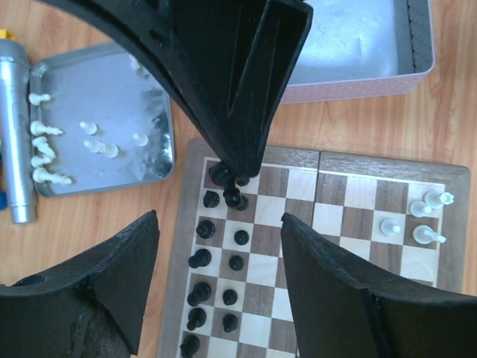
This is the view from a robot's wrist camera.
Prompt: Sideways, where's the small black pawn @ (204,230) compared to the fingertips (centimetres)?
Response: 1.8 centimetres left.

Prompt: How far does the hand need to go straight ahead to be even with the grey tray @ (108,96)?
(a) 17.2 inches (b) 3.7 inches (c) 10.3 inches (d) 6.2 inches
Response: (c) 10.3 inches

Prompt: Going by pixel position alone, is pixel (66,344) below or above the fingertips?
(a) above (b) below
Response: (b) below

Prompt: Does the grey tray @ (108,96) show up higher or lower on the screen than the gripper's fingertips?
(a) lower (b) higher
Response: (b) higher

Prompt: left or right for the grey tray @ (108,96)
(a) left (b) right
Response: (a) left

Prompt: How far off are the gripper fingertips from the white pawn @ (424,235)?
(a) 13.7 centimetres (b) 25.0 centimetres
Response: (b) 25.0 centimetres

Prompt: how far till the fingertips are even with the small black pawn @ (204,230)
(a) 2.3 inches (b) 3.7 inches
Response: (b) 3.7 inches

